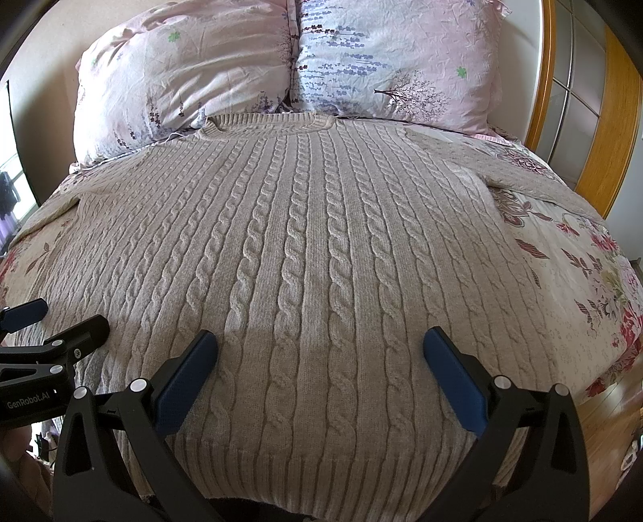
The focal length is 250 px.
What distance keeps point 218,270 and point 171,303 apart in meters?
0.03

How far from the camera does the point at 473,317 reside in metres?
0.11

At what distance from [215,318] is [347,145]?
0.767ft

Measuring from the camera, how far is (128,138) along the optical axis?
326mm

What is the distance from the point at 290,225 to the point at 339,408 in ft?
0.34

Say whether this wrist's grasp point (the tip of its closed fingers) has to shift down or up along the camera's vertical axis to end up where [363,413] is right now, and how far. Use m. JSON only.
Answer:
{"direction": "down", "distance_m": 0.020}

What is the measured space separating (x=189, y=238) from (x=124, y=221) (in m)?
0.09

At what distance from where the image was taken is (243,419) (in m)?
0.07

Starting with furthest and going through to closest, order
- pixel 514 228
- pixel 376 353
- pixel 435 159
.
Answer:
pixel 435 159
pixel 514 228
pixel 376 353

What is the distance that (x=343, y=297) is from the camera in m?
0.11

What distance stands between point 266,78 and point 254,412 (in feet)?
1.48

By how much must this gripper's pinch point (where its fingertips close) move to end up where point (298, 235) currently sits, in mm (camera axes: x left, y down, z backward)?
(14, -52, -12)

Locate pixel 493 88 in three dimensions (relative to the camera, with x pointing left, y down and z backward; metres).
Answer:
(-0.361, -0.362, -0.325)

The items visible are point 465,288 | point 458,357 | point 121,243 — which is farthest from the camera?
point 121,243

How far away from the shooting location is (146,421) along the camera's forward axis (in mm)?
42

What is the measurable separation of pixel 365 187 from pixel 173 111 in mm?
382

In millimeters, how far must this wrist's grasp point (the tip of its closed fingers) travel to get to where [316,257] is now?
39

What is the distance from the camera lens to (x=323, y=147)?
25.5cm

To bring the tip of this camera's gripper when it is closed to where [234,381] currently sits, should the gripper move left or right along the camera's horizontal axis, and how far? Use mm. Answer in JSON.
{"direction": "left", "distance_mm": 35}

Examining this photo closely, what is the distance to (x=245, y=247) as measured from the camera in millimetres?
133

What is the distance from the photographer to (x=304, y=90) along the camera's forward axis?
36.0 cm

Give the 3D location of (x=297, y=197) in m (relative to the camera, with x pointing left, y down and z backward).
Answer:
(0.016, -0.045, -0.170)

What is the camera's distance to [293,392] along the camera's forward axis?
0.08 m

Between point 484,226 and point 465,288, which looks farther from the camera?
point 484,226

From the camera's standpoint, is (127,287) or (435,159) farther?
(435,159)

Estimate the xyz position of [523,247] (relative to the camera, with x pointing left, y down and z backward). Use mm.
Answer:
(-174, -12, -159)

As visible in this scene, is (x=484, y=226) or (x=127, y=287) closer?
(x=127, y=287)
